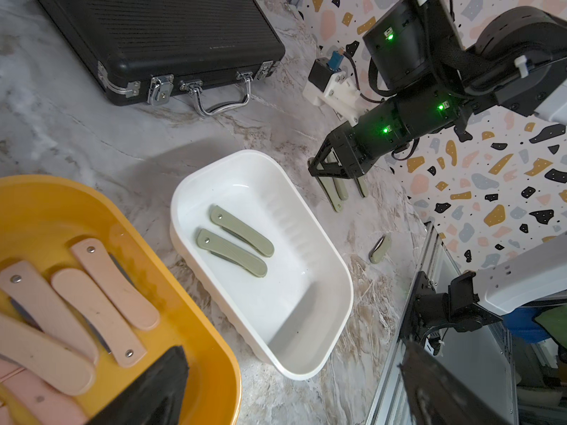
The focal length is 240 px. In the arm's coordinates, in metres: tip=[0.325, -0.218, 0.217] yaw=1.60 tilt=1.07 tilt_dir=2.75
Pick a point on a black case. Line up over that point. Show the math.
Black case: pixel (207, 40)
Spot straight below the gripper: (175, 350)
Offset right in the image: about -0.045 m (as if seen from straight overhead; perspective puts the point's pixel right of the landing spot)
Offset up in the image: about 0.339 m
Image right, in the arm's axes = (cos(yaw), sin(yaw)) = (cos(1.60), sin(1.60)) = (-0.029, 1.000)
Image up, in the arm's axes = (-sin(yaw), cos(yaw)) = (-1.000, -0.029)
Move = offset right * image right + offset up * image up = -0.045 * (-0.029, 1.000) + 0.339 * (-1.000, -0.029) = (-0.338, -0.055) m
Target = tip + move = (0.325, -0.218) + (-0.338, -0.055) = (-0.013, -0.273) m
Length of the move = sqrt((-0.338)^2 + (-0.055)^2) = 0.342 m
Already lined up (within 0.02 m)? 0.342 >= 0.02, so no
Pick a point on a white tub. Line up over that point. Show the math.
White tub: pixel (288, 310)
Spot straight below the gripper: (175, 350)
Offset right in the image: about 0.137 m
Offset up in the image: about 0.045 m
Image right, in the arm's axes = (cos(yaw), sin(yaw)) = (cos(1.60), sin(1.60)) = (-0.029, 1.000)
Image up, in the arm's axes = (-sin(yaw), cos(yaw)) = (-1.000, -0.029)
Move = offset right * image right + offset up * image up = 0.137 * (-0.029, 1.000) + 0.045 * (-1.000, -0.029) = (-0.049, 0.136) m
Target = tip + move = (0.325, -0.218) + (-0.049, 0.136) = (0.276, -0.082) m
Length of the move = sqrt((-0.049)^2 + 0.136^2) = 0.145 m
Already lined up (within 0.02 m)? 0.145 >= 0.02, so no
